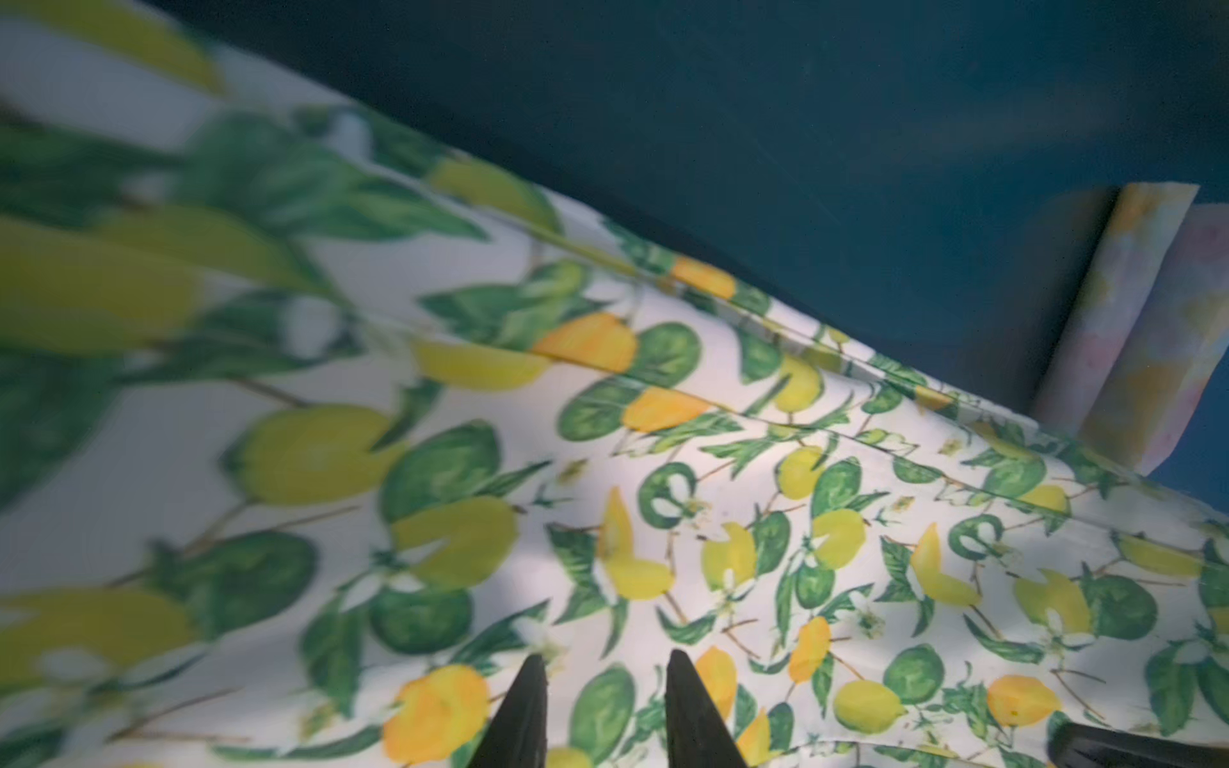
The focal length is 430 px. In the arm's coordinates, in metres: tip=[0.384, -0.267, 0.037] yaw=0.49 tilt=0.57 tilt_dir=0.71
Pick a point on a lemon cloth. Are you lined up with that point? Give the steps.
Lemon cloth: at (403, 433)
Where the gripper would land: (585, 606)
Gap right in the image ≈ -0.032 m
Gap up in the image ≈ 0.049 m
Image right, in the arm's axes = (cos(yaw), sin(yaw)) = (cos(0.49), sin(0.49)) = (0.882, 0.471)
Image up, in the arm's axes = (-sin(yaw), cos(yaw)) = (-0.471, 0.882)
Move = gap right × image right + gap up × image up = -0.032 × (0.882, 0.471) + 0.049 × (-0.471, 0.882) = (-0.051, 0.028) m
Goal = tip + move = (0.384, -0.267) + (-0.051, 0.028) = (0.333, -0.239) m
Distance to move = √((-0.051)² + 0.028²) = 0.058 m
Lined up (within 0.02 m)? 0.058 ≥ 0.02, so no
